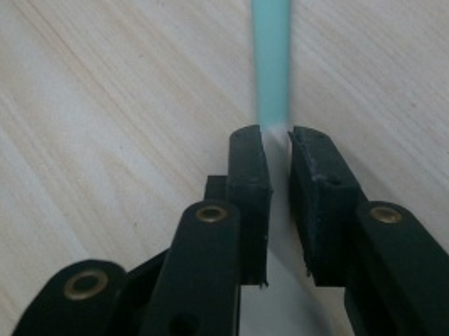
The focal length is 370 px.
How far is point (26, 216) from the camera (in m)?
0.119
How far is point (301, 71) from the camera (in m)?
0.119
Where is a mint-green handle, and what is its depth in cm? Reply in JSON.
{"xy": [272, 29], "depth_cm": 11.4}
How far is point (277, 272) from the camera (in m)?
0.096
